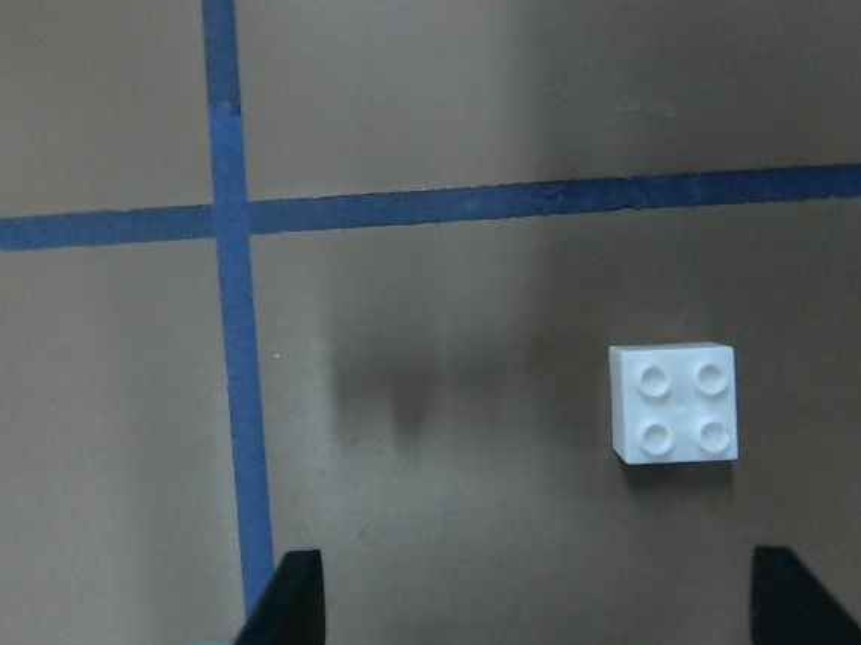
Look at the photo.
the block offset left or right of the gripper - Right: 4 centimeters.
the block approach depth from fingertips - 4 centimeters.
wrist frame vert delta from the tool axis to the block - Up: 3 centimeters.
